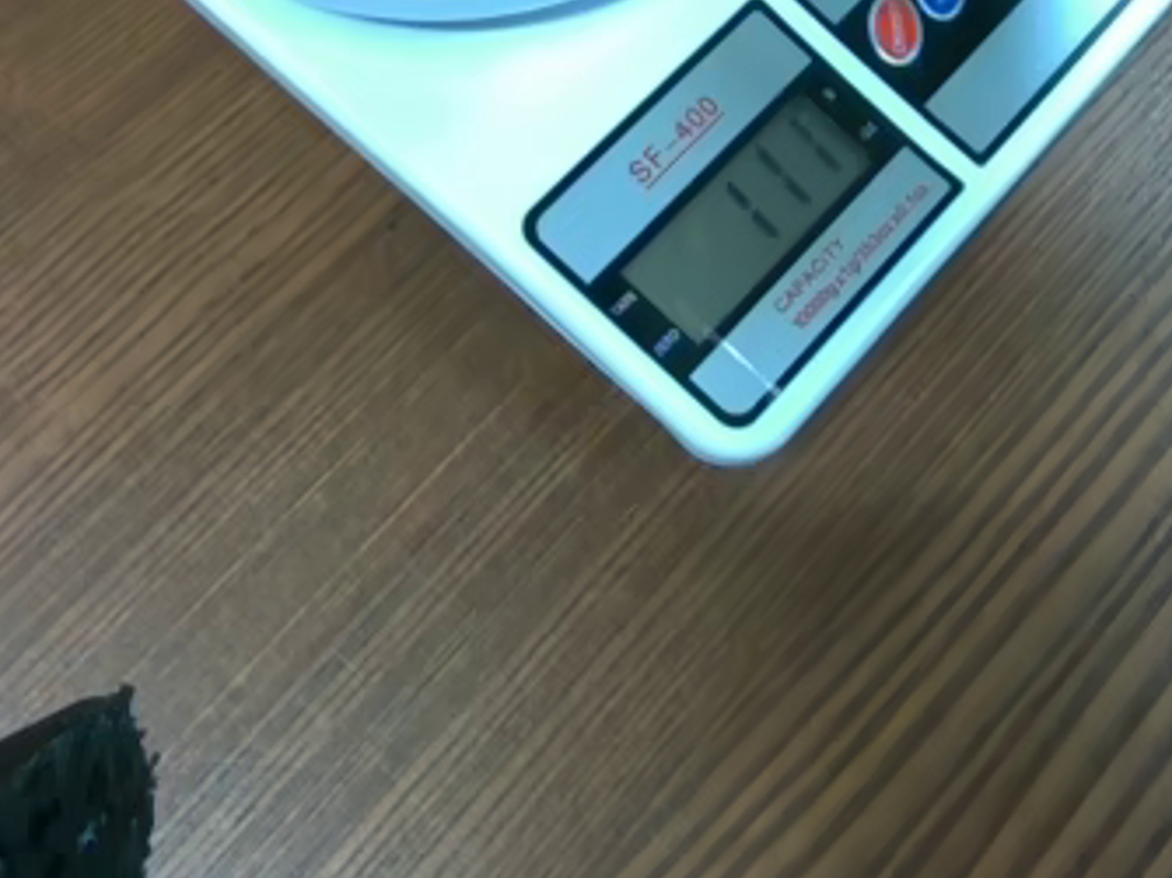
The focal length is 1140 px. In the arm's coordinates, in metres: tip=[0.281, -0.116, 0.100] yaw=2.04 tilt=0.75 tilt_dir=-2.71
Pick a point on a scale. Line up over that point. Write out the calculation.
Scale: pixel (771, 229)
Where the gripper would land: (678, 737)
Offset right in the image ≈ 0.016 m
Offset up in the image ≈ 0.092 m
Image right, in the arm's axes = (cos(yaw), sin(yaw)) = (cos(2.04), sin(2.04)) = (-0.452, 0.892)
Image up, in the arm's axes = (-sin(yaw), cos(yaw)) = (-0.892, -0.452)
Move = offset right × image right + offset up × image up = 0.016 × (-0.452, 0.892) + 0.092 × (-0.892, -0.452) = (-0.089, -0.027) m
Goal = tip + move = (0.281, -0.116) + (-0.089, -0.027) = (0.192, -0.143) m
Distance to move = √((-0.089)² + (-0.027)²) = 0.093 m
Lined up to begin with (within 0.02 m)? 0.093 ≥ 0.02, so no
